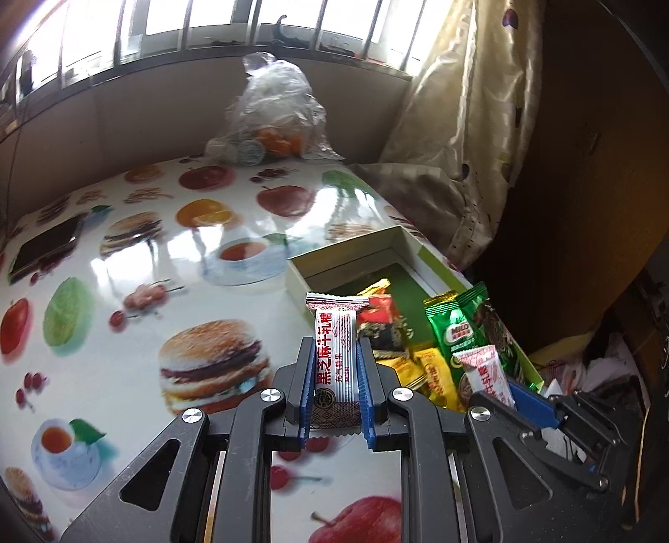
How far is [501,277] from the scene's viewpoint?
77.8 centimetres

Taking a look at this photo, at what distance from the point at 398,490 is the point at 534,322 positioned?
86.4 centimetres

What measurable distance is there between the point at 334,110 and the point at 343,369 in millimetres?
606

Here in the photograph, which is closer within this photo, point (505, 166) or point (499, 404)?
point (499, 404)

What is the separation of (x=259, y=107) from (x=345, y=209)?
21.8 cm

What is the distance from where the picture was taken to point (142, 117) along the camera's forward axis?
1.016ft

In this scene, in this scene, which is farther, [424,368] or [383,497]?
[424,368]

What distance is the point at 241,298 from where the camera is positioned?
0.734 feet

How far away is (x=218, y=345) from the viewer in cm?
19.0

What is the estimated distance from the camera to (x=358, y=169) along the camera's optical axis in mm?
626

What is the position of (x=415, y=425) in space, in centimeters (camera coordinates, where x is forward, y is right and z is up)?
(6.3, 2.4, -4.2)

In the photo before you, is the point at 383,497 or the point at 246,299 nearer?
the point at 383,497

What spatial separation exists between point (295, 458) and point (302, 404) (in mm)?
111

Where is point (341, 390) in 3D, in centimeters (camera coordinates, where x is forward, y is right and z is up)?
(10.2, 0.4, -4.7)

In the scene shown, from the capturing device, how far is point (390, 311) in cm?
20.0

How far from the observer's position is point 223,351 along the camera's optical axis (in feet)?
0.61

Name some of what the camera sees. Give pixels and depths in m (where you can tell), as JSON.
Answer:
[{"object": "table", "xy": [126, 376], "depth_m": 0.148}, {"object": "curtain", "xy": [460, 146], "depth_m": 0.487}, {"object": "green snack box", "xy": [335, 257], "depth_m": 0.253}, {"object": "dark phone", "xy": [46, 247]}]

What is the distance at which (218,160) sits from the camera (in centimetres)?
37.8
